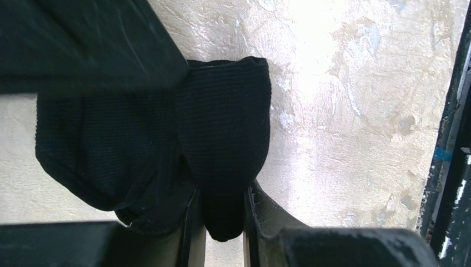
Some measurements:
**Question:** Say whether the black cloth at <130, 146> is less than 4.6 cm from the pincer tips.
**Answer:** No

